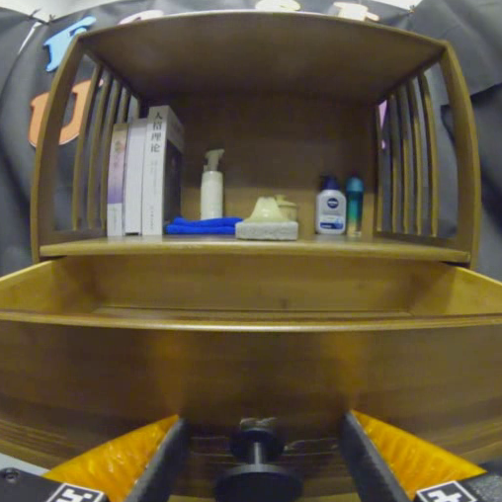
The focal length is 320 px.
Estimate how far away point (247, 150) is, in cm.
61.7
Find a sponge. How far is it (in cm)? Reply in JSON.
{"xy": [268, 228], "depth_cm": 35.0}
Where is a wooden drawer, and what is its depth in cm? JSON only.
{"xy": [105, 342], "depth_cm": 12.8}
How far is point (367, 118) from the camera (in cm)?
59.8
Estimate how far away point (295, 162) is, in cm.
62.7
